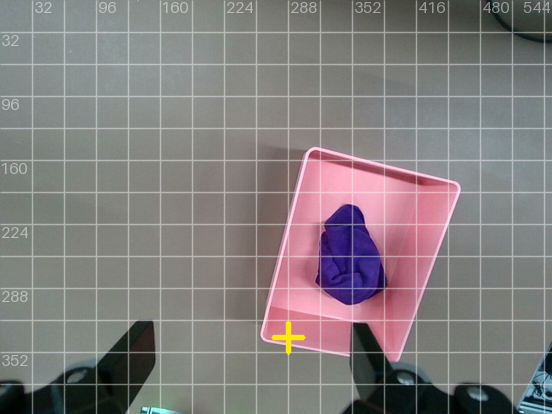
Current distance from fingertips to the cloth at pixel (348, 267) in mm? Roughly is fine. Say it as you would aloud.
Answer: four hundred thirty-four millimetres
